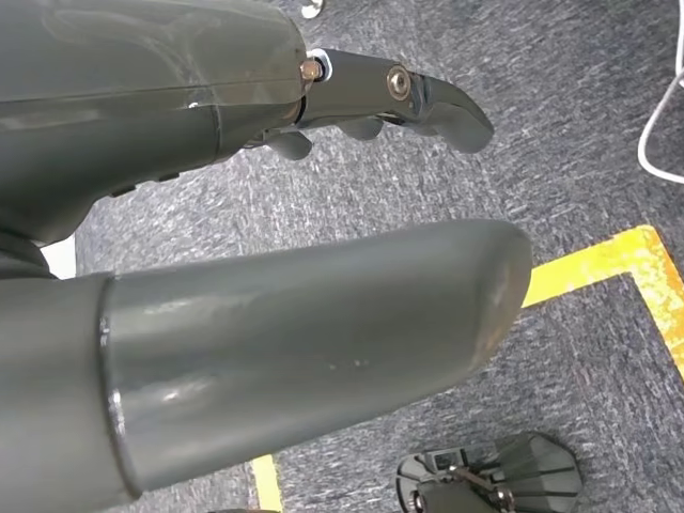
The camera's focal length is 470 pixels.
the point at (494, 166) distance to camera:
619 millimeters
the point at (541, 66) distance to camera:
610 millimeters
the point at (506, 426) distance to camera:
547 millimeters
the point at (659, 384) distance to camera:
470 millimeters
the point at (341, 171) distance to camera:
752 millimeters
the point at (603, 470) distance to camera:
484 millimeters
